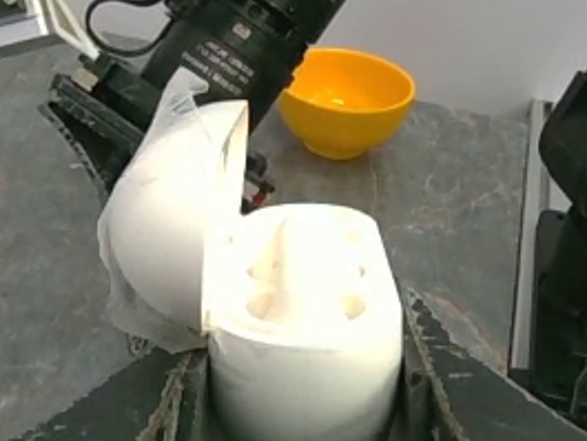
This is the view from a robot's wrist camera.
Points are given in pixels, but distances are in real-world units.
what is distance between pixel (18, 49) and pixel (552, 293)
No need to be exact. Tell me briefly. Straight-line distance, pixel (18, 49) to pixel (552, 293): 34 centimeters.
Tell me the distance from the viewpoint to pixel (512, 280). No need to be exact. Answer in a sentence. Looking through the camera, pixel (512, 280) is about 58 centimeters away.
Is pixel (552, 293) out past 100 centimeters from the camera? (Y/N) N
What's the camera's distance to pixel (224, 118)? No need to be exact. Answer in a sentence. The estimated depth of pixel (224, 118) from the camera is 13 centimeters.
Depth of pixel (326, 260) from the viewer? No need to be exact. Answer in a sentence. The distance from the camera to pixel (326, 260) is 12 centimeters.
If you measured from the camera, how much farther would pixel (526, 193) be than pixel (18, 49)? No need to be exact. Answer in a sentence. How much farther pixel (526, 193) is than pixel (18, 49) from the camera: 30 centimeters.
